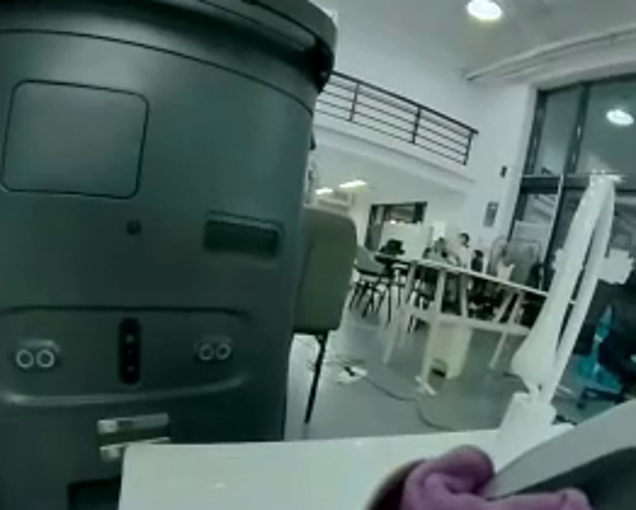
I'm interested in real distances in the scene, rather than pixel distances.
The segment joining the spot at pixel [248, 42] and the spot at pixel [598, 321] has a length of 3.01 meters.
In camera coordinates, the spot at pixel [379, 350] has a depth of 2.51 meters.
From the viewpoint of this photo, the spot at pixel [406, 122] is 5.73 meters away.
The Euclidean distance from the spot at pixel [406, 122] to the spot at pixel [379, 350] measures 4.32 meters.
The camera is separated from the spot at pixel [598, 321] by 2.37 meters.
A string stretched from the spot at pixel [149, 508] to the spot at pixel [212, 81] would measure 0.47 meters.
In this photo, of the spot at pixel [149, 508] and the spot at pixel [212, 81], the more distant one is the spot at pixel [212, 81].
